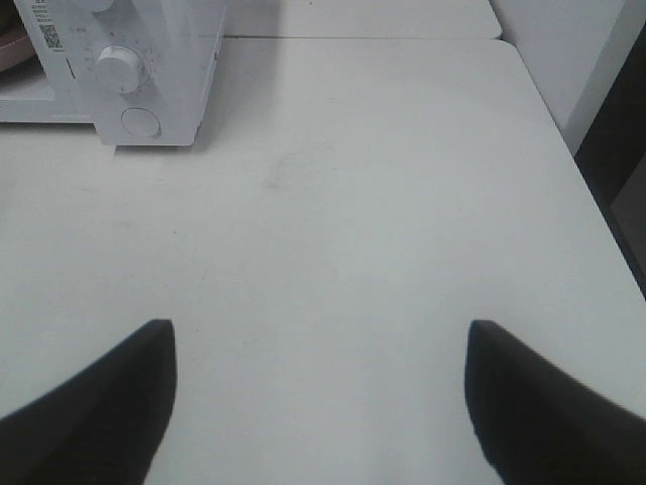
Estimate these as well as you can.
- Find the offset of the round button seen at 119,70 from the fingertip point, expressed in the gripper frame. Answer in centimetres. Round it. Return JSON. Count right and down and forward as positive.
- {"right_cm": -17, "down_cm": -4, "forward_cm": 35}
